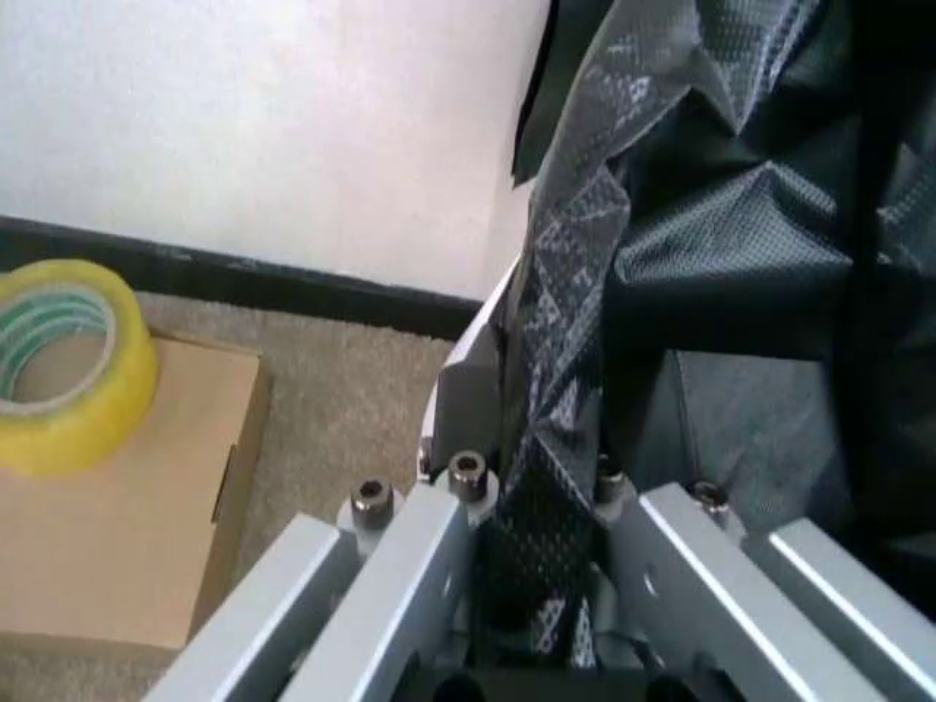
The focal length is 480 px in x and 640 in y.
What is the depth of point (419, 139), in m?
0.384
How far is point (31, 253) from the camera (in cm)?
44.5
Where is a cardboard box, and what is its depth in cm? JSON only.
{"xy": [119, 552], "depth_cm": 32.6}
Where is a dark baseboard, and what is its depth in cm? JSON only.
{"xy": [180, 271], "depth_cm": 46.9}
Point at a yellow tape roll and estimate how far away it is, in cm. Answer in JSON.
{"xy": [60, 435], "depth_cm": 32.0}
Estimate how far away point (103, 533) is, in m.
0.329
